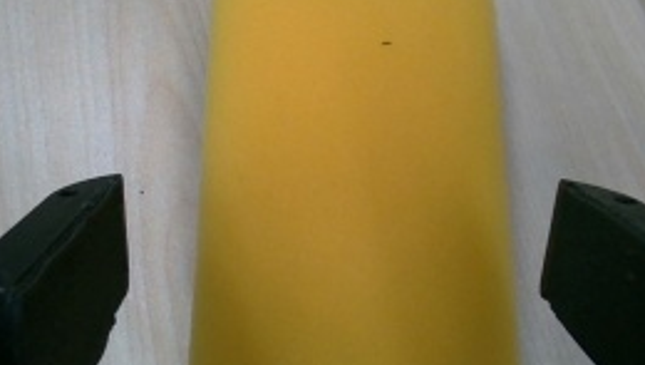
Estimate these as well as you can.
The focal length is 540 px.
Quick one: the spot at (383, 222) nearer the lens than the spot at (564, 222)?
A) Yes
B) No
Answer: B
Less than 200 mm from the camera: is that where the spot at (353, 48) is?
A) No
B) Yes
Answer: B
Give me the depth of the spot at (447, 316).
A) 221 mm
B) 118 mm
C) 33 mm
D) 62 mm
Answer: B
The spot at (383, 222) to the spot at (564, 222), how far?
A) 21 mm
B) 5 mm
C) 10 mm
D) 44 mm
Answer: D
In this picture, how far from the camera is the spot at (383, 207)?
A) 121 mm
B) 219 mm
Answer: A
